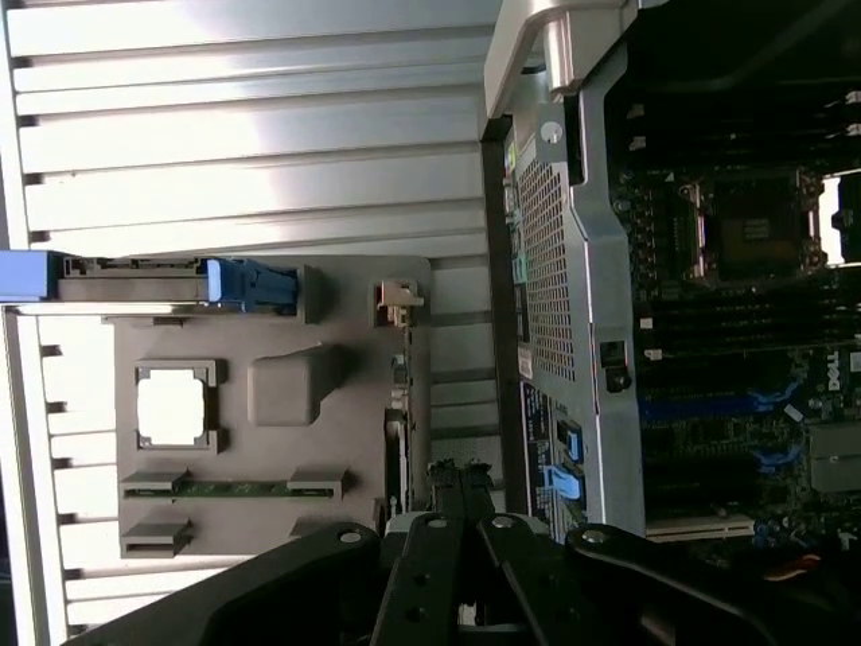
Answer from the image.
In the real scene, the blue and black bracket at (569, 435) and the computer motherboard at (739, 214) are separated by 22.5 cm, point to point.
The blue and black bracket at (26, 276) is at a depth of 20.9 cm.
